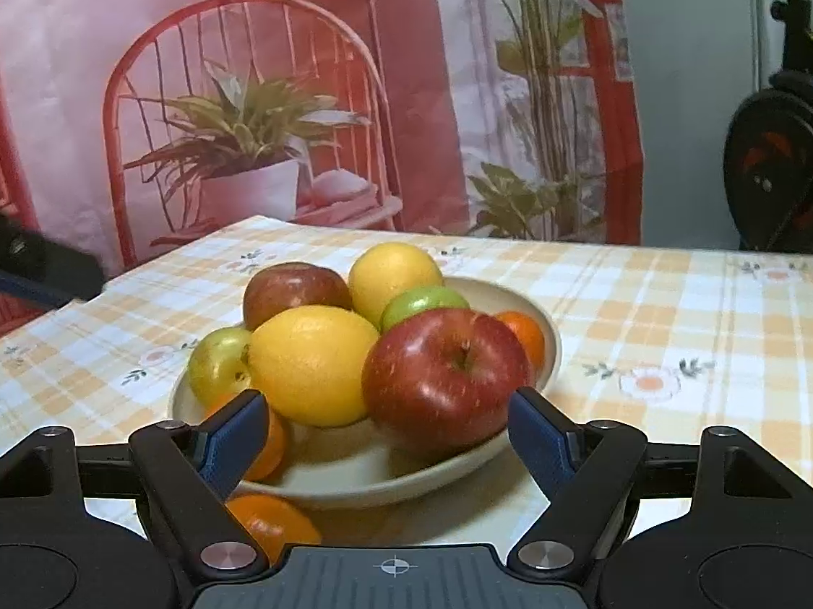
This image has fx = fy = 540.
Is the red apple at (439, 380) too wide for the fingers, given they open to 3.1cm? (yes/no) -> yes
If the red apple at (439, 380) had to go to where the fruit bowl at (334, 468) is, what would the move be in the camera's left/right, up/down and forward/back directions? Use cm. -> left by 4.1cm, then down by 4.7cm, then forward by 3.3cm
